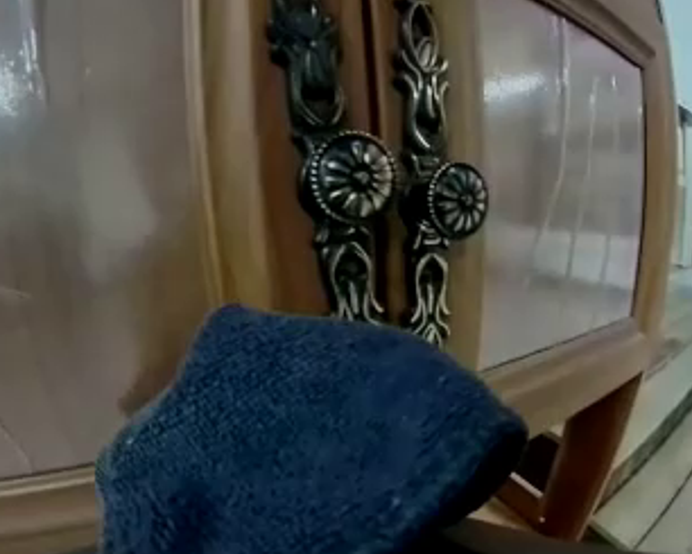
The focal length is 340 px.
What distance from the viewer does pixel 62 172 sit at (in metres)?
0.074

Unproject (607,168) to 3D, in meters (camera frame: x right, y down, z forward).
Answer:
(0.154, -0.069, 0.175)

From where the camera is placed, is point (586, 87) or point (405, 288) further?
point (586, 87)

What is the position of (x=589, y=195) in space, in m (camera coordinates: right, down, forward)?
(0.134, -0.049, 0.169)

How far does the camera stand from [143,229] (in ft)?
0.280

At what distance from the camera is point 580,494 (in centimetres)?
29.4

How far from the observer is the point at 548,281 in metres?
0.162

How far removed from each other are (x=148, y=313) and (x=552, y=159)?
7.11 inches

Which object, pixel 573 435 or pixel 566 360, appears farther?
pixel 573 435

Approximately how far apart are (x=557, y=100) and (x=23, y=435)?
0.834ft

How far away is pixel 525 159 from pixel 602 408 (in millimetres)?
269

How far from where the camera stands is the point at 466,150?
12.1 cm

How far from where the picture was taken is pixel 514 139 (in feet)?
0.451

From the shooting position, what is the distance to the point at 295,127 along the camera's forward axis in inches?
3.48

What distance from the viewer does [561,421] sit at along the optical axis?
18.1cm

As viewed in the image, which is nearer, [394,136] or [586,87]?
[394,136]

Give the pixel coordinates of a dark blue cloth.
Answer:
[283,469]

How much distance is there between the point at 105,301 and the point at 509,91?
0.169m
